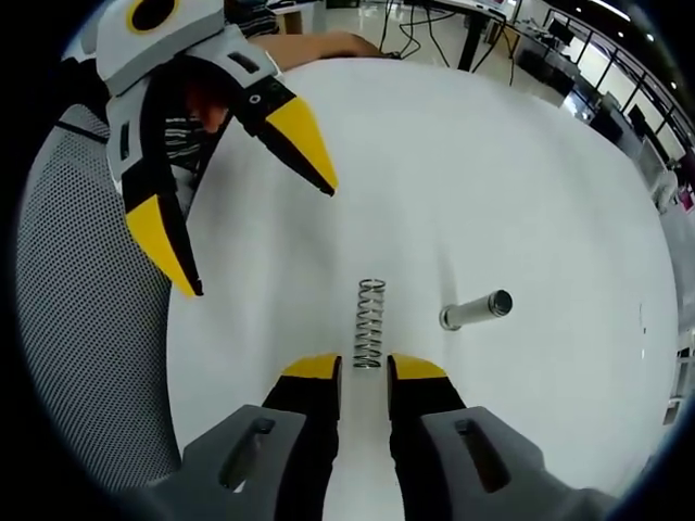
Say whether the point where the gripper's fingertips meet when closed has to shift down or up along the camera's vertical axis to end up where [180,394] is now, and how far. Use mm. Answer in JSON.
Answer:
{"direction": "down", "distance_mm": 40}

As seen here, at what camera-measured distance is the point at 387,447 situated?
10.4 cm

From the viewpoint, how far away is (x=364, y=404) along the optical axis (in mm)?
116

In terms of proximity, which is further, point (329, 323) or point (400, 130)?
point (400, 130)

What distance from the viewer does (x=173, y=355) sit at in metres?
0.120

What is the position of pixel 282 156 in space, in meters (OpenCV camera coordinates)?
(-0.037, -0.051, 0.105)

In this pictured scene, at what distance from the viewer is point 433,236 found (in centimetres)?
15.6

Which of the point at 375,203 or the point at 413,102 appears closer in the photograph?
the point at 375,203

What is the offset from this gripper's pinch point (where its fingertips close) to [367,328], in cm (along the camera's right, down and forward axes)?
(0.3, -1.9, 0.7)

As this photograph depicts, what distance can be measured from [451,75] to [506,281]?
0.346 metres

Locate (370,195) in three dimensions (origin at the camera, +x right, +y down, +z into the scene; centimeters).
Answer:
(1.1, -4.6, 16.8)

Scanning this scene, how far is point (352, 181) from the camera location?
0.173 metres

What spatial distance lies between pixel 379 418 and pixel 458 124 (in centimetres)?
28.3

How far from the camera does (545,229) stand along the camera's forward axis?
0.162 metres

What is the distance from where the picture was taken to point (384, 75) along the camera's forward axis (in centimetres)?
25.1

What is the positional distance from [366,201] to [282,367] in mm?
128

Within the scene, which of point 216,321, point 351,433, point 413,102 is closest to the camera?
point 351,433

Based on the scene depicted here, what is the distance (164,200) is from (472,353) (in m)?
0.189

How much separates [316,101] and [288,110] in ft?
0.586

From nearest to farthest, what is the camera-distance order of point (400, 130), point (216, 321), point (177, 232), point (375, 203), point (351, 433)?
point (177, 232) < point (351, 433) < point (216, 321) < point (375, 203) < point (400, 130)

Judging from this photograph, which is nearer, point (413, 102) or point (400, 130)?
point (400, 130)

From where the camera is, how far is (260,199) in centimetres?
16.7

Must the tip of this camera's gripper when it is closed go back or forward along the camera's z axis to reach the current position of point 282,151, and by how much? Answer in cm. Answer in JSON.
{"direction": "back", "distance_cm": 2.9}

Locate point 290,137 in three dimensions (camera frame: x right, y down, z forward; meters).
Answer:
(-0.028, -0.052, 0.087)

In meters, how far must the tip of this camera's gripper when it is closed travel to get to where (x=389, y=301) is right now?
0.041

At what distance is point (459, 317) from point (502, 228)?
96 mm

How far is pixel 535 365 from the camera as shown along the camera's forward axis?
0.391 ft
